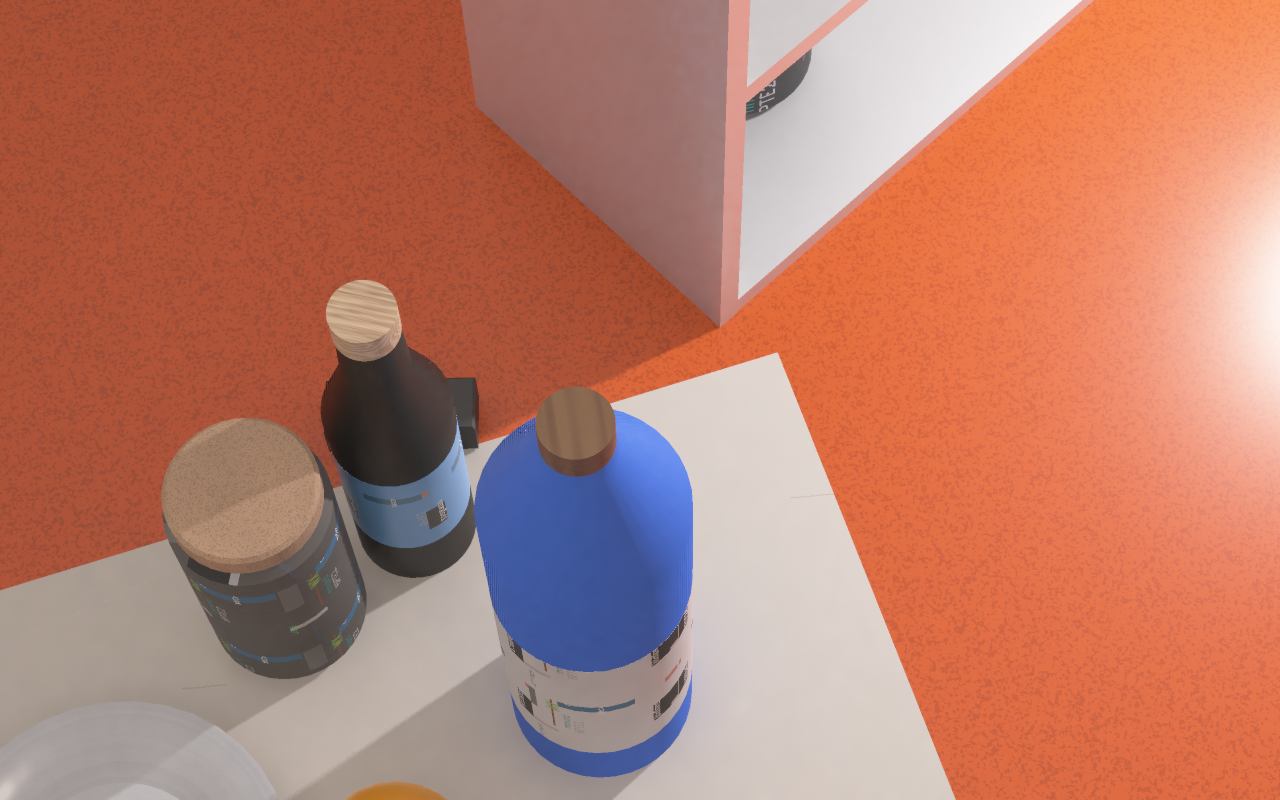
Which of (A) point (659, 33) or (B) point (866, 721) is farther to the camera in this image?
(B) point (866, 721)

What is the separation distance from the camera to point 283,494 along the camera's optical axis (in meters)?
1.065

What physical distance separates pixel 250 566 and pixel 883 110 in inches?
17.89

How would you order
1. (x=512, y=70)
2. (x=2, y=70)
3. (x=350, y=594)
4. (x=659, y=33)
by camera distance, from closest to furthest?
(x=659, y=33) < (x=350, y=594) < (x=512, y=70) < (x=2, y=70)

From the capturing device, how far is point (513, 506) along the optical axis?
3.095 ft

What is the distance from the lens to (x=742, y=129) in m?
1.106

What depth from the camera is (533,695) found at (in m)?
1.083

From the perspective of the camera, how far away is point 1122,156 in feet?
4.292

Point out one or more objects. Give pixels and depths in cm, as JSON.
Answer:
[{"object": "jar", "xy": [264, 547], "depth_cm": 105.4}]

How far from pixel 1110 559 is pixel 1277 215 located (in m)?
0.222

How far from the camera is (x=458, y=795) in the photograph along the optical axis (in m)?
1.162

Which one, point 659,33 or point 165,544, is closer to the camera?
point 659,33

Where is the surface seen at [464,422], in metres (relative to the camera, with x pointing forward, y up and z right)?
(1.219, -0.011, -0.088)

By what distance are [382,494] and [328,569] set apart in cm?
4.3

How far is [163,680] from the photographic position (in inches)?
46.84

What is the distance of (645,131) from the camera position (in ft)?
3.824

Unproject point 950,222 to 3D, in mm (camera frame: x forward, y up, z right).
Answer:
(1293, 95, 166)

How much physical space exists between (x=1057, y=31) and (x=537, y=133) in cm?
29.8
